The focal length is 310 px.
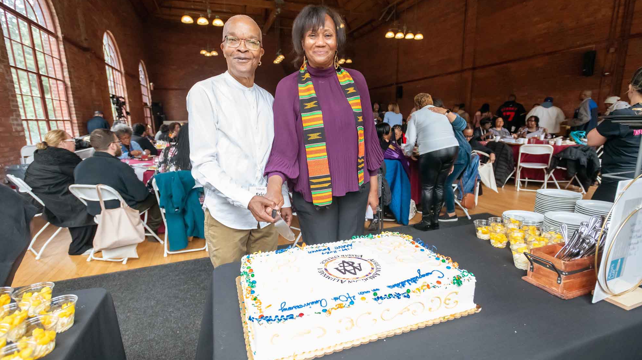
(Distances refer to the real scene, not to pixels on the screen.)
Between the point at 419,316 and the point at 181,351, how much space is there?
1.53m

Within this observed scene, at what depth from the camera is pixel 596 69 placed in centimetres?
645

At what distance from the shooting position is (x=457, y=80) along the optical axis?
982 centimetres

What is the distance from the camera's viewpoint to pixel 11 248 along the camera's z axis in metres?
1.17

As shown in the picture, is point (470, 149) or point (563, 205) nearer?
point (563, 205)

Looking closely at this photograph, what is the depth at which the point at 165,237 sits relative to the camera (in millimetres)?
3015

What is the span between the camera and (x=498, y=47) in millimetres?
8447

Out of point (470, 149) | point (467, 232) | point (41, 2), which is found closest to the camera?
point (467, 232)

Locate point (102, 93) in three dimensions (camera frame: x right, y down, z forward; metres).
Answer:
(-5.74, -2.26, 7.98)

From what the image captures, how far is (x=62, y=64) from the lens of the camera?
6.15 meters

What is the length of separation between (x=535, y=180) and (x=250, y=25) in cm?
584

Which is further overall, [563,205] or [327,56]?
[563,205]

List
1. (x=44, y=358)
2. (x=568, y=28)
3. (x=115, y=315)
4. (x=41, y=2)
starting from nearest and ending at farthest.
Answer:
(x=44, y=358) < (x=115, y=315) < (x=41, y=2) < (x=568, y=28)

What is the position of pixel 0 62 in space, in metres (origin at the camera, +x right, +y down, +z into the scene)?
(-4.61, -1.70, 4.35)

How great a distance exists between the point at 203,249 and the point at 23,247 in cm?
199

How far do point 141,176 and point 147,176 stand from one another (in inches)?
5.0

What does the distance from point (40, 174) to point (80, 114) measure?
4841 mm

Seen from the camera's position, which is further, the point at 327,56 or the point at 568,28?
the point at 568,28

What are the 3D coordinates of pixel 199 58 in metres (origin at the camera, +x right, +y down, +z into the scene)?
(-5.74, -5.72, 14.34)

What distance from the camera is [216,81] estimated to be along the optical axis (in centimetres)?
117

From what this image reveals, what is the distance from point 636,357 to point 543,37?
29.1 ft

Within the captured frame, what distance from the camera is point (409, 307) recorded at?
730mm

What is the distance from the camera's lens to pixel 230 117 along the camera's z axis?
3.79 ft
